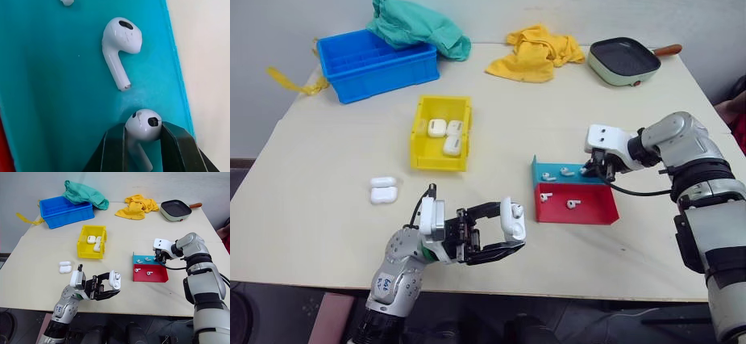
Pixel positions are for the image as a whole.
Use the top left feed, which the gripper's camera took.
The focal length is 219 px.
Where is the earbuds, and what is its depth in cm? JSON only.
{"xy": [121, 43], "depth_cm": 9.8}
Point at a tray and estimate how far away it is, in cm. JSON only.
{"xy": [57, 102], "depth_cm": 10.5}
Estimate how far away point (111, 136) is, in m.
0.078
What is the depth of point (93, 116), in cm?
11.0
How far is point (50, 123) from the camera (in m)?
0.103
